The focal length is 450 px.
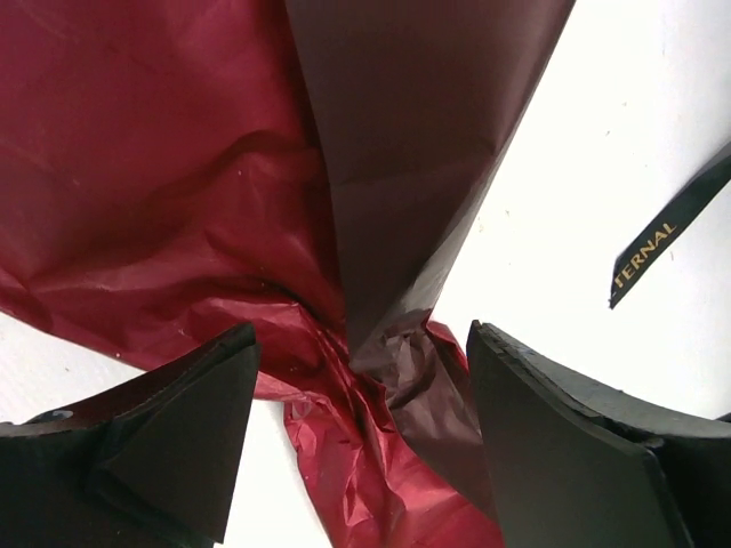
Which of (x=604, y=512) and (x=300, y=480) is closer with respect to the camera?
(x=604, y=512)

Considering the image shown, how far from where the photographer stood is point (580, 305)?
0.289m

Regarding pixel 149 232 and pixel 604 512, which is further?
pixel 149 232

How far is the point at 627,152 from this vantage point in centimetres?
25.7

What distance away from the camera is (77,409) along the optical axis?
80 millimetres

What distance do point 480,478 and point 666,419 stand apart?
0.157 metres

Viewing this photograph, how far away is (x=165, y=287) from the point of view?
0.162m

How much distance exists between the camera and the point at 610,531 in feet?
0.234

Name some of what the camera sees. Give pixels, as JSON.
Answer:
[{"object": "maroon paper wrap", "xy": [171, 160]}]

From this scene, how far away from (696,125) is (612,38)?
79 millimetres

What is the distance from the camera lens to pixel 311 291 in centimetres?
17.7

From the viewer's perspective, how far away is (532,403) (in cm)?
9.6

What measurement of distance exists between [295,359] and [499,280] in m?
0.132

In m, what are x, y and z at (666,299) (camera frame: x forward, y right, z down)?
(0.308, 0.193, 0.016)

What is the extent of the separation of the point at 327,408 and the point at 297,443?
0.053 meters

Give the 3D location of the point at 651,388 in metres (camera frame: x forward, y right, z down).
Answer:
(0.339, 0.202, 0.083)

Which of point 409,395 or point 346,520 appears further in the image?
point 346,520

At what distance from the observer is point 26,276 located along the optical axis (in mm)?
135
